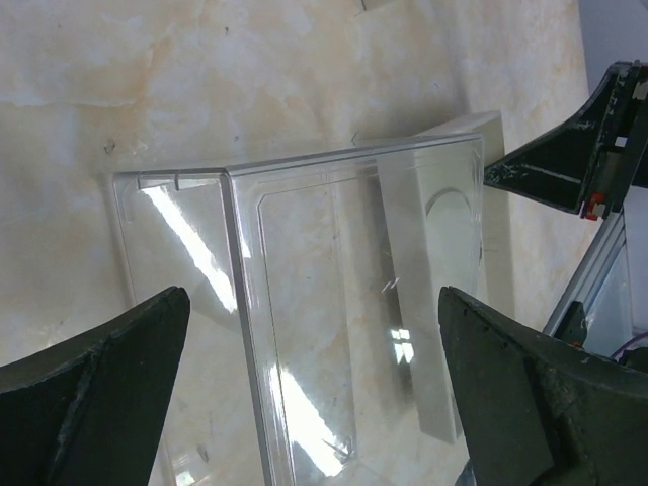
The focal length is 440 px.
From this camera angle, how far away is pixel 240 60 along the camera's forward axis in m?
0.230

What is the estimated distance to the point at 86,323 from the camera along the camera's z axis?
19.2 cm

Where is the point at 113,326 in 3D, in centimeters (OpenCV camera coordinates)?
(-5.1, 2.0, 10.3)

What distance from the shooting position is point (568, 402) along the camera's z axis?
0.075 meters

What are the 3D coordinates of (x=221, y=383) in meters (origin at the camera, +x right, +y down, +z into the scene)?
(-0.058, 0.078, 0.243)

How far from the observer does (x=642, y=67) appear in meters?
0.282

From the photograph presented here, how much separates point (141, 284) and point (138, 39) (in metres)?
0.112

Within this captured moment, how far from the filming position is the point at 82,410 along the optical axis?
8.0cm

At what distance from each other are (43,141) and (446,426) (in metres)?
0.327

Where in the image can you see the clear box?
(321,304)

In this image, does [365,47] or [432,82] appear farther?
[432,82]

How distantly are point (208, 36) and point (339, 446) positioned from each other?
0.911ft

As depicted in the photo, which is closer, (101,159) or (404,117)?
(101,159)

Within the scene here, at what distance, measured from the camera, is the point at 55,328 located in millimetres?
184

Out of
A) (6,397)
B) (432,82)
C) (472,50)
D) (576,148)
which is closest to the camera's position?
(6,397)

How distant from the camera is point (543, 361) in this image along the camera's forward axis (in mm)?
84

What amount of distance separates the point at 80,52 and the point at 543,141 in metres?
0.301

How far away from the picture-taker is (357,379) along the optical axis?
0.321 meters
